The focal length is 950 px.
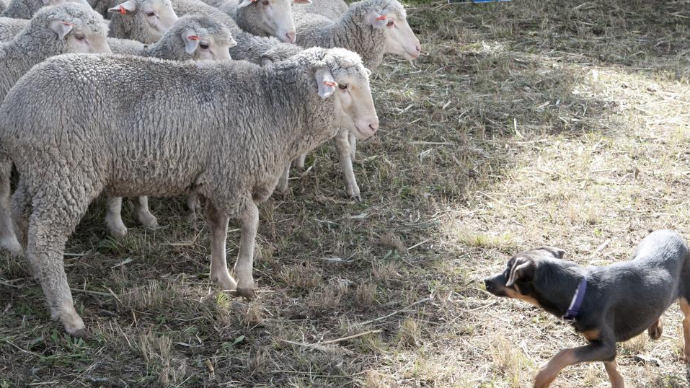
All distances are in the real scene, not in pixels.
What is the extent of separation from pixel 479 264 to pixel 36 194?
103 inches

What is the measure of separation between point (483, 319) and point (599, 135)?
313 cm

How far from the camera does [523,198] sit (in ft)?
22.0

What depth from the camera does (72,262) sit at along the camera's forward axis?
565 centimetres

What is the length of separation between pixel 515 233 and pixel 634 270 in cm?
189

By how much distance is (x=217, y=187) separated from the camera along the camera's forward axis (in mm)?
5191

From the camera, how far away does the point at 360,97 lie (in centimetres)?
531

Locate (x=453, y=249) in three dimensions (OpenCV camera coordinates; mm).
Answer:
(692, 351, 6012)

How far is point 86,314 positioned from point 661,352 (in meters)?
3.02

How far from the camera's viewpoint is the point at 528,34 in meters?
10.5

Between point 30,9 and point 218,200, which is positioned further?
point 30,9

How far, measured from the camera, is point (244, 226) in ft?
17.5

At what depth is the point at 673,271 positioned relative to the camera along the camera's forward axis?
173 inches

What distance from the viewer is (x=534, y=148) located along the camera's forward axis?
7577mm

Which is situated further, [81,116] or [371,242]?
[371,242]

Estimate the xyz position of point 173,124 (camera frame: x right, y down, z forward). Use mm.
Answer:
(-900, -365, 4999)

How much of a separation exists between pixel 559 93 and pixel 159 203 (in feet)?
13.4

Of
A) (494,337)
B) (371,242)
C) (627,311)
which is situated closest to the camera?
(627,311)

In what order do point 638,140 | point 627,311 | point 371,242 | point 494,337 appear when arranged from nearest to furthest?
point 627,311
point 494,337
point 371,242
point 638,140

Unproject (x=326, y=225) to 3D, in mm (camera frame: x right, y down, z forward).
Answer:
(-121, 210, 6361)

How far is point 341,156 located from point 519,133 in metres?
1.83

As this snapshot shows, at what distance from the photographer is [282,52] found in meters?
6.00
